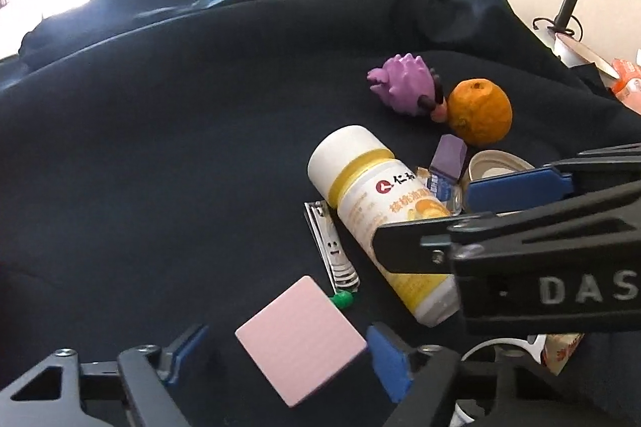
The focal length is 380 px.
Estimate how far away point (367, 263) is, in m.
0.196
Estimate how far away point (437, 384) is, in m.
0.081
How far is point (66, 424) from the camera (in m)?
0.057
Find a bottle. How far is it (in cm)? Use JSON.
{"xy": [356, 172], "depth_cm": 18.3}
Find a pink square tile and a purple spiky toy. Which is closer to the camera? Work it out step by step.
Pink square tile: pixel (300, 340), depth ~ 15.2 cm
Purple spiky toy: pixel (406, 86), depth ~ 25.5 cm
Comparison: 15.2 < 25.5
Closer to the camera: pink square tile
